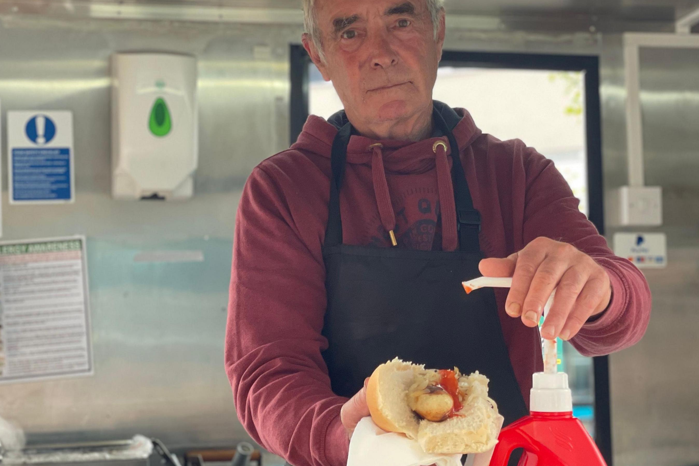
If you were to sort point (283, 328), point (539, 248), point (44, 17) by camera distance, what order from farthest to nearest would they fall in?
point (44, 17) → point (283, 328) → point (539, 248)

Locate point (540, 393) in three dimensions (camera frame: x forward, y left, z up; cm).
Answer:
(110, -22, -18)

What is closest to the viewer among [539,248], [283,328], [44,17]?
[539,248]

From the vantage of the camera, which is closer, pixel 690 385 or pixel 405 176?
pixel 405 176

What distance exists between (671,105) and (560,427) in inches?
111

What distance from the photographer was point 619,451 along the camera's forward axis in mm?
3536

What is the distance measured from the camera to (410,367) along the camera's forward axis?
1.18 metres

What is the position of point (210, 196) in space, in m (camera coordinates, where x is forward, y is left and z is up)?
(3.43, 0.48, 0.13)

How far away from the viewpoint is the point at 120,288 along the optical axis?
338cm

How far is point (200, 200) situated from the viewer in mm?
3423

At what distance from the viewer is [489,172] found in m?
1.74

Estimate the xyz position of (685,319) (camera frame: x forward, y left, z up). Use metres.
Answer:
(3.59, -1.25, -0.32)

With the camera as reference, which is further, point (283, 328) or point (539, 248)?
point (283, 328)

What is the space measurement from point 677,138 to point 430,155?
7.31 feet

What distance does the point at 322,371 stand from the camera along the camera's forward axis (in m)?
1.51

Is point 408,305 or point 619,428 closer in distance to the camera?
point 408,305

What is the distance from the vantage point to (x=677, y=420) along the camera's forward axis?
357cm

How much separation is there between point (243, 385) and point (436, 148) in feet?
1.81

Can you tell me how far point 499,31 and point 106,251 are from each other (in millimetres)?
1619

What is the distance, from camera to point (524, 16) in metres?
3.60

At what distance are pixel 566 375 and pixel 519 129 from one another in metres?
10.1

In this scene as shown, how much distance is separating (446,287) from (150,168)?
183 centimetres

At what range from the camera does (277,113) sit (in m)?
3.46
